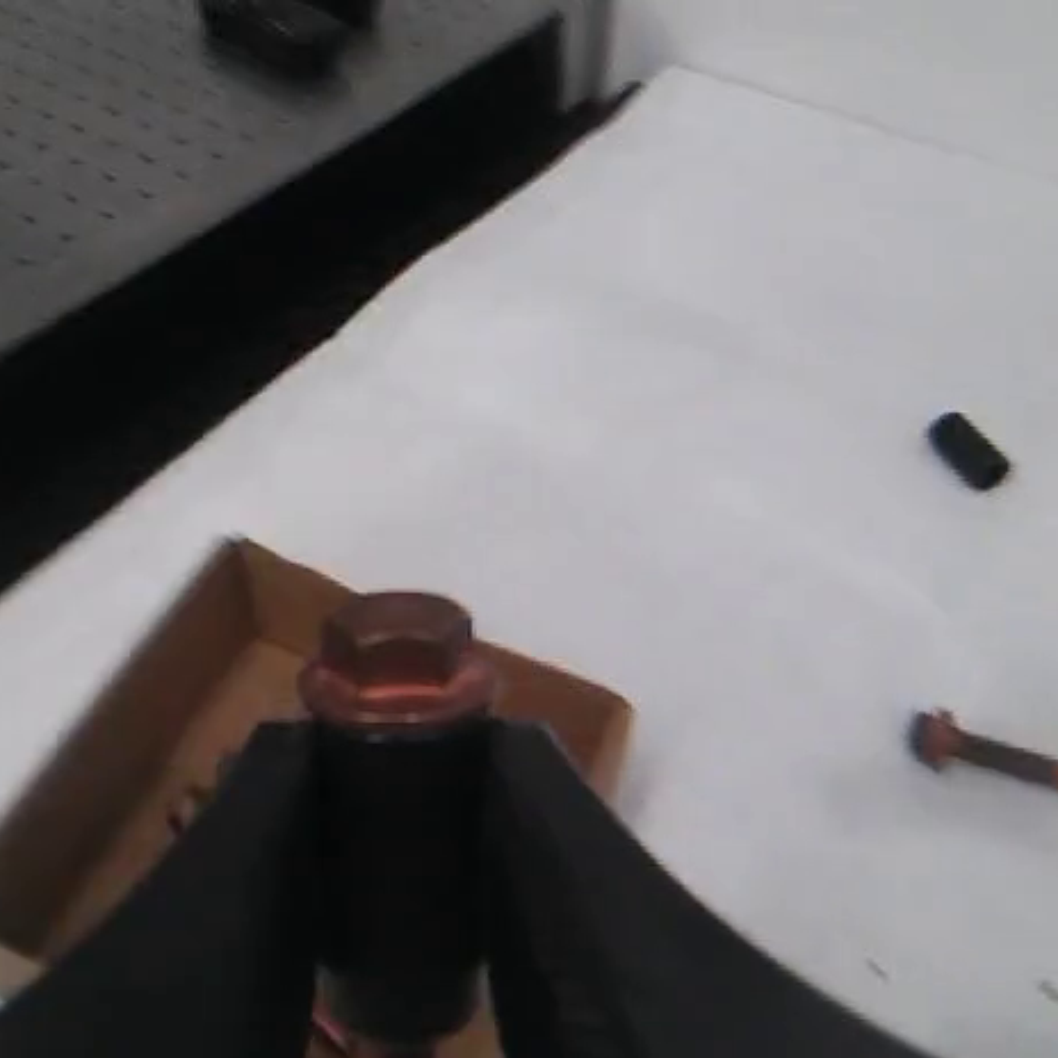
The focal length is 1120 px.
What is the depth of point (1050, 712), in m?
0.411
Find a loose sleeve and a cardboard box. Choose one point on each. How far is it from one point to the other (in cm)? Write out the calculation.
Loose sleeve: at (967, 448), depth ≈ 49.0 cm
Cardboard box: at (124, 787), depth ≈ 36.9 cm
Gap in the image plane ≈ 35.6 cm
Depth gap = 49.0 - 36.9 = 12.1 cm
Distance = √(gap in the image plane² + depth gap²) = √(35.6² + 12.1²) = 37.6 cm
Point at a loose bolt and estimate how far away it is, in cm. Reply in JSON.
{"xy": [1006, 760], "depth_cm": 38.8}
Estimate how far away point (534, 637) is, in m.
0.432
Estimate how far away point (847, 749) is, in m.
0.399
